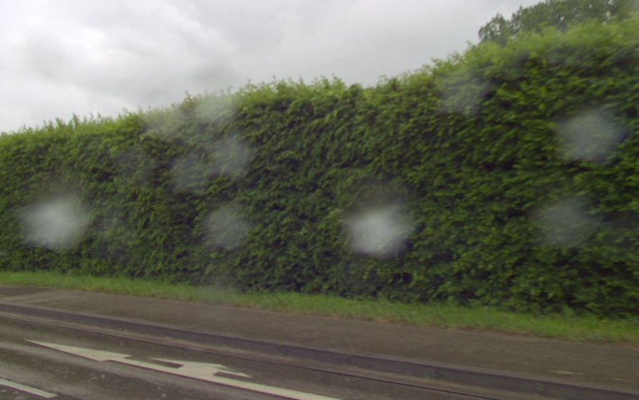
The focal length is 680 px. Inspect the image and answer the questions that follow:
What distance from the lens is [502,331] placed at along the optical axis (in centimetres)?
897

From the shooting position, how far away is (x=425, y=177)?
35.8 feet

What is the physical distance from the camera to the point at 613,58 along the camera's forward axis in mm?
9687

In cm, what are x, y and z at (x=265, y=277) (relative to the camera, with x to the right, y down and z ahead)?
(-104, 141, 1267)

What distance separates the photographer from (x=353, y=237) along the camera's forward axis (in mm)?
11553

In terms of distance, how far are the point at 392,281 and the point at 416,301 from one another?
55 cm

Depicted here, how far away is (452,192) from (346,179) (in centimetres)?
183

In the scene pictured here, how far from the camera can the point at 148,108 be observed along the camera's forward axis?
1579 centimetres

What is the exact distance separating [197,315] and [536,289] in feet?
17.5

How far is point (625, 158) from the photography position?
31.4 ft

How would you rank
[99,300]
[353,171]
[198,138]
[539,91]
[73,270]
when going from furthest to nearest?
[73,270] > [198,138] > [99,300] > [353,171] > [539,91]

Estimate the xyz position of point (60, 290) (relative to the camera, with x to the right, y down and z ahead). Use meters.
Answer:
(-5.63, 1.91, 14.15)

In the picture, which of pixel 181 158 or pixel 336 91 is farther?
pixel 181 158

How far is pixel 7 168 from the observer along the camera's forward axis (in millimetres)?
17309

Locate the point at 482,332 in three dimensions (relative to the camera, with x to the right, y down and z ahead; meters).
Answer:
(2.05, 1.65, 9.04)

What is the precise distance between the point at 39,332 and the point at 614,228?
1336 cm

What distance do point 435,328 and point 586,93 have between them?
3710mm

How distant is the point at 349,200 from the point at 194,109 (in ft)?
14.2

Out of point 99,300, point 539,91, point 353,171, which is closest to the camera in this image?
point 539,91

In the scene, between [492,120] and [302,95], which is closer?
[492,120]

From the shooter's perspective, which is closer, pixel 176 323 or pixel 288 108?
pixel 288 108

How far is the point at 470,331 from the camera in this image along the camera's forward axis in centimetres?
917

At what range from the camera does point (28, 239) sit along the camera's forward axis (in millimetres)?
17075
